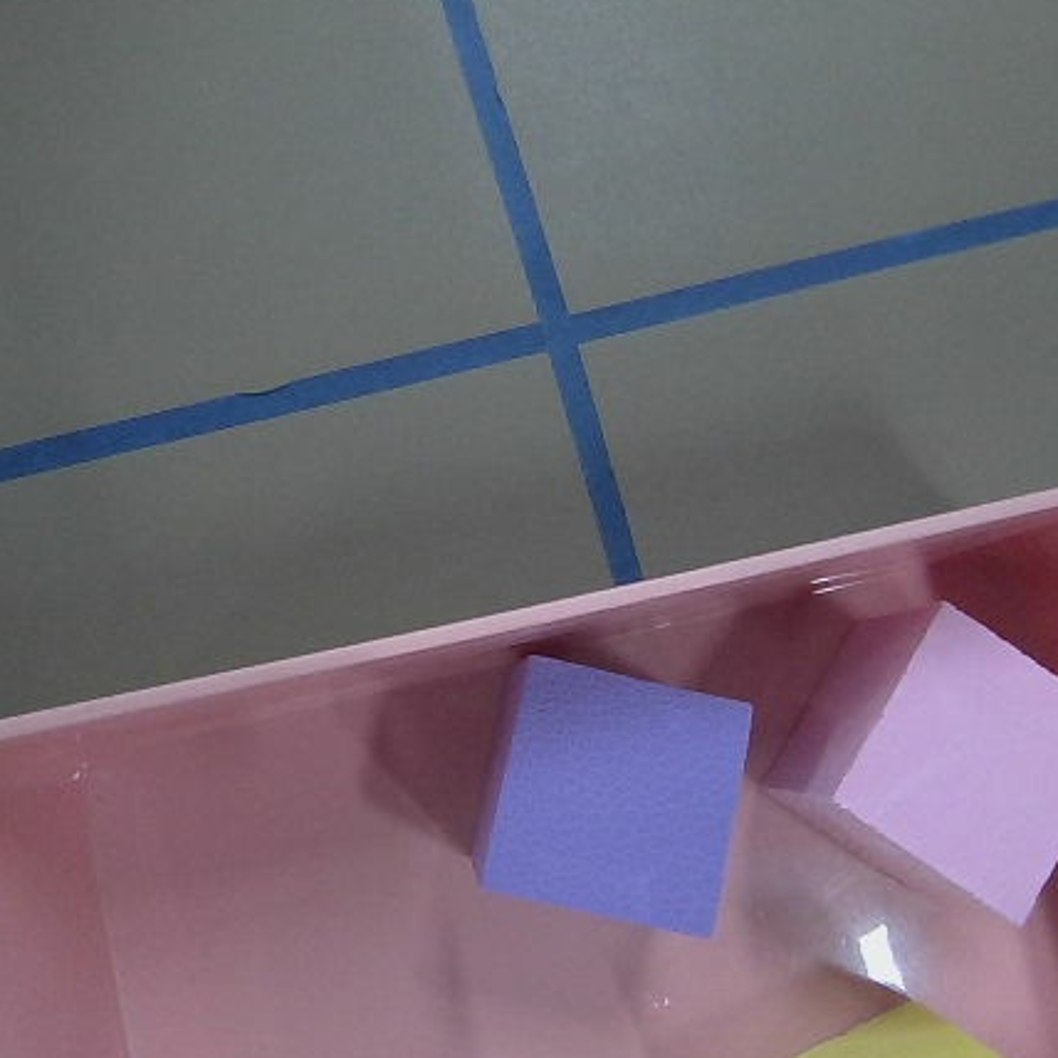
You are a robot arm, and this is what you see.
Determine the physical width of the lilac block at (619,770). Round it.
=> 6 centimeters
Depth to the lilac block at (619,770), please. Round it.
=> 30 centimeters
